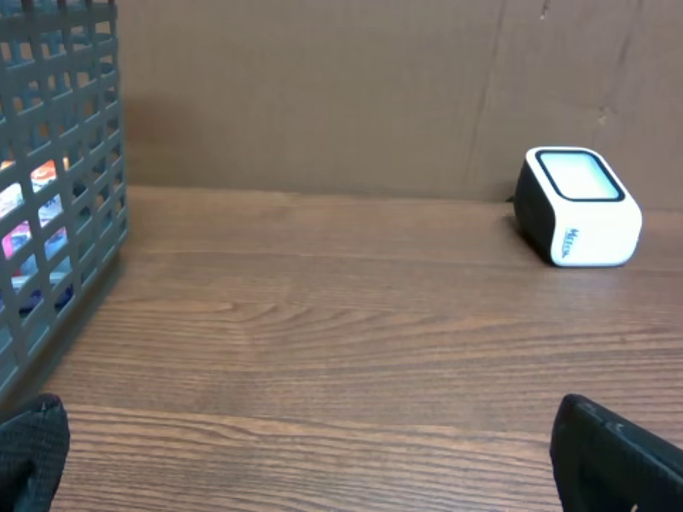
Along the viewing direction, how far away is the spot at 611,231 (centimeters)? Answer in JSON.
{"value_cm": 47.2}
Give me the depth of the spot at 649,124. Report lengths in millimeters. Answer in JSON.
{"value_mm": 589}
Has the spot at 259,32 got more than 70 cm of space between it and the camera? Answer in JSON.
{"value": false}
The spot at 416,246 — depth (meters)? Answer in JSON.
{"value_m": 0.510}
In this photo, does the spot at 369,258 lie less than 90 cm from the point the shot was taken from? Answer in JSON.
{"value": true}
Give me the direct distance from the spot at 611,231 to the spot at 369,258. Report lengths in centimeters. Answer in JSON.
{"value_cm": 23.6}
